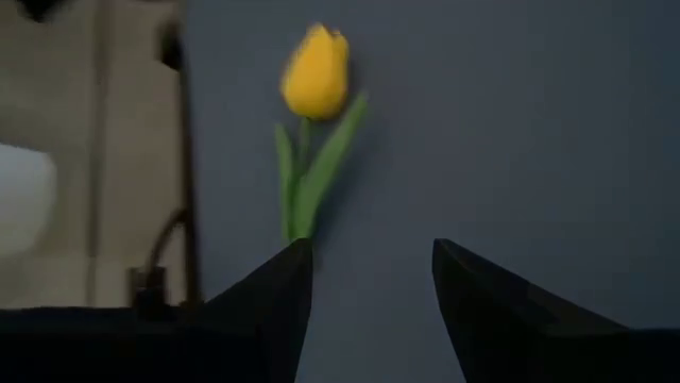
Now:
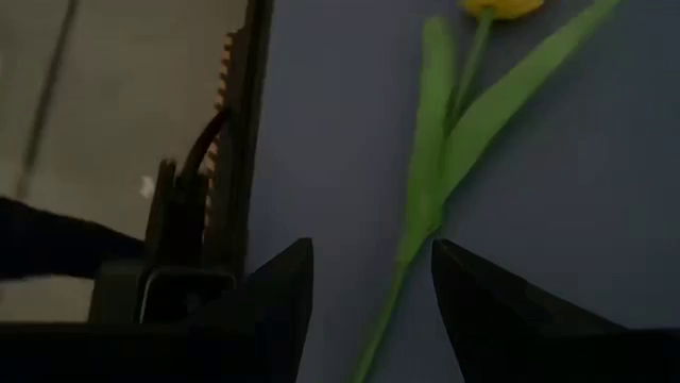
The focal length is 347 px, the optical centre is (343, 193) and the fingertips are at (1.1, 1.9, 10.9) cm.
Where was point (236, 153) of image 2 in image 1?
[187, 234]
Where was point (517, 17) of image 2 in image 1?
[330, 119]
